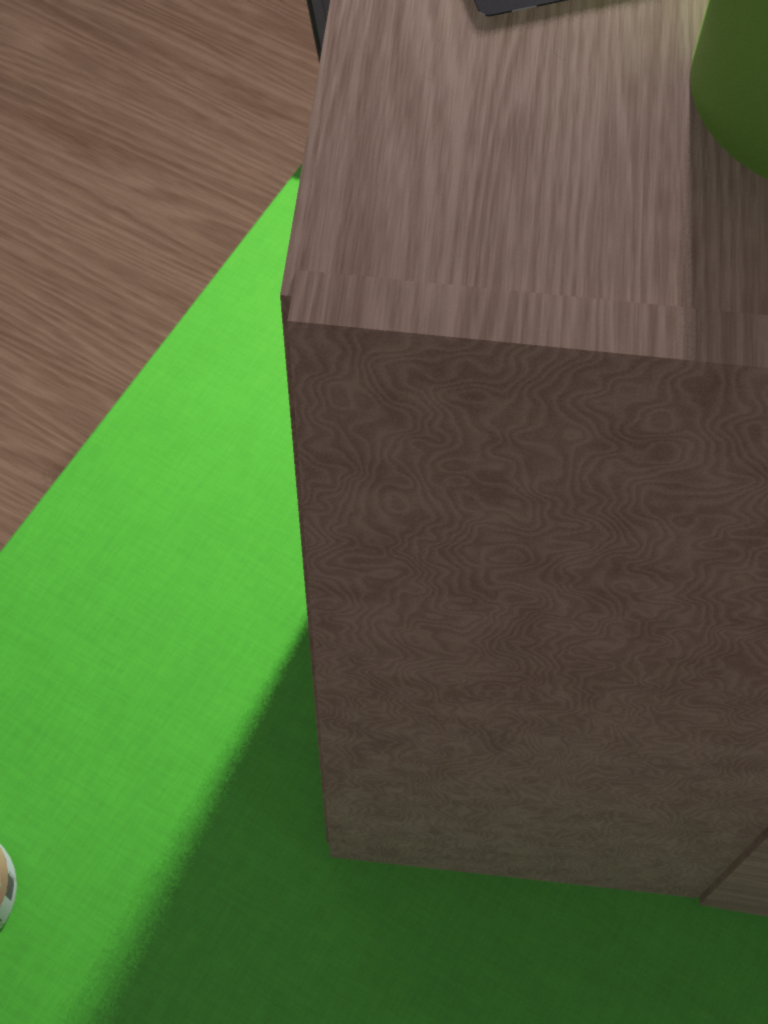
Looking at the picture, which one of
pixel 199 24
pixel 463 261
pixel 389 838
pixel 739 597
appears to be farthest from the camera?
pixel 199 24

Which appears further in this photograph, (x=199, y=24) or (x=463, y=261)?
(x=199, y=24)

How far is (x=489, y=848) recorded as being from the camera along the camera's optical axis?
904 mm

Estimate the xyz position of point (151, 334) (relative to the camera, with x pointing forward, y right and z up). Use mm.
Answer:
(1951, -317, 242)

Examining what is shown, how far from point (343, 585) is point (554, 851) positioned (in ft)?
1.296

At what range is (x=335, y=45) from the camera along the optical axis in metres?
0.454

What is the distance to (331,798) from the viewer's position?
0.841 meters

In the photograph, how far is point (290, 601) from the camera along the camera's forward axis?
1055 mm

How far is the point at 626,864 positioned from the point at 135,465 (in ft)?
1.561

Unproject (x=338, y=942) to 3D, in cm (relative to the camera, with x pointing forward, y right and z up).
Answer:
(94.5, -3.0, -28.4)

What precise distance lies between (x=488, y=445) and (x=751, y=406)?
0.083 metres

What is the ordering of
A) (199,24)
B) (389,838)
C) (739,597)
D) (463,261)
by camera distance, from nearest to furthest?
(463,261) → (739,597) → (389,838) → (199,24)

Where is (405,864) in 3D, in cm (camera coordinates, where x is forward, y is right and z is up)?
(96.6, 1.4, -23.8)

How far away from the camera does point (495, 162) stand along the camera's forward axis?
1.422 feet

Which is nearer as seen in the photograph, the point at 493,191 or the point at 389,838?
the point at 493,191

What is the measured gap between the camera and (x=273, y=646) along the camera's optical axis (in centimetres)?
103.9

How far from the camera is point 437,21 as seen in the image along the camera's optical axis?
1.508 ft

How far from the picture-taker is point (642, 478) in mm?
464

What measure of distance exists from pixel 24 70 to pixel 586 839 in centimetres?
170.0

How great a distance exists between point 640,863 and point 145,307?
4.208 feet

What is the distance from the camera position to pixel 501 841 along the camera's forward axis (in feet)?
2.906

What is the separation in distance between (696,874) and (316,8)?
684 millimetres
